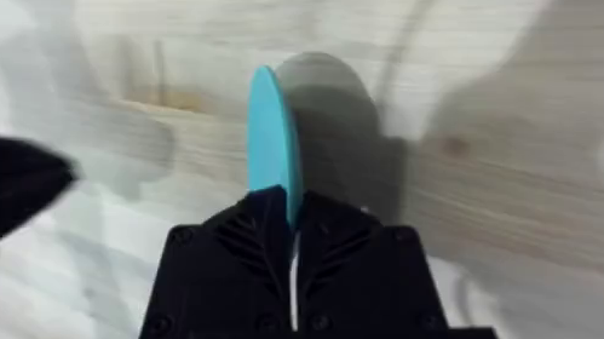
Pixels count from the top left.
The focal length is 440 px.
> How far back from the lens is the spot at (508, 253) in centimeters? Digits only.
23.7
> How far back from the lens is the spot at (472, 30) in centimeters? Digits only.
21.1
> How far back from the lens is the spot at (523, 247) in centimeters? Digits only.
23.3
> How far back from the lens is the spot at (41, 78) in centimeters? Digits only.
36.5
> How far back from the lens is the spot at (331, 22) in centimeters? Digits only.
24.0
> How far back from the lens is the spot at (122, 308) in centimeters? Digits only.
40.8
